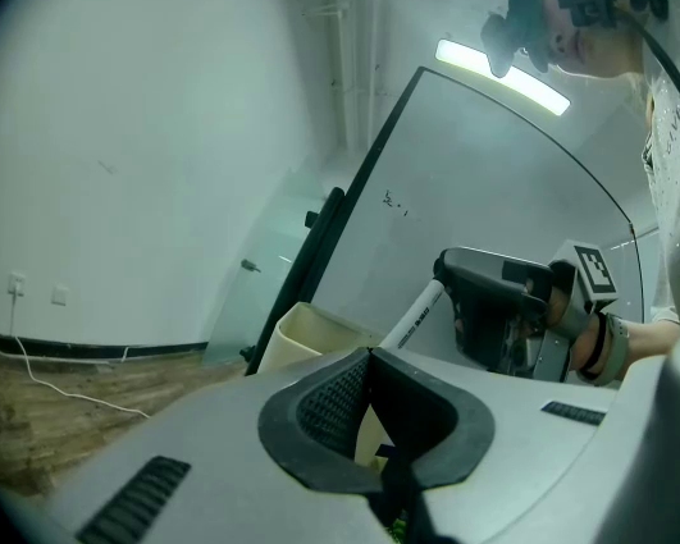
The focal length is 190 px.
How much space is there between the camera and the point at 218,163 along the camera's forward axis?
1255 millimetres

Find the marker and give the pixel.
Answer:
(412, 315)

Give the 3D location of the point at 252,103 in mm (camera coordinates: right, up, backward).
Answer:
(-751, 1332, -1187)

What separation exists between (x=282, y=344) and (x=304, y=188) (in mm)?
2614

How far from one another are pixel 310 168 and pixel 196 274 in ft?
6.043

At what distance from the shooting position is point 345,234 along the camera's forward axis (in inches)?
10.63

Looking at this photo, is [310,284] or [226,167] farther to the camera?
[226,167]

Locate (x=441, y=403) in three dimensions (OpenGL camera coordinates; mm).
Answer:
(35, -49, -58)

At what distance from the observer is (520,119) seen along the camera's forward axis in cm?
34.9

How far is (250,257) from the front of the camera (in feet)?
6.853

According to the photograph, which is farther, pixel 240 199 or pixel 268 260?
pixel 268 260

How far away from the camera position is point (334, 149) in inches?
106.05

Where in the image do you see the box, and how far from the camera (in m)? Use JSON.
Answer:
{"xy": [310, 337], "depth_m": 0.192}

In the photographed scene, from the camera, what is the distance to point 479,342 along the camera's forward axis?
16.5 centimetres

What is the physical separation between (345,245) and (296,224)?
245.7cm

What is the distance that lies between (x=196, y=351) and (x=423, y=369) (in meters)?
2.492

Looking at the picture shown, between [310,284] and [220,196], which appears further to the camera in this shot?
[220,196]

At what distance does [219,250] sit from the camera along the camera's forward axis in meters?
1.671

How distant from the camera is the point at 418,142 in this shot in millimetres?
307
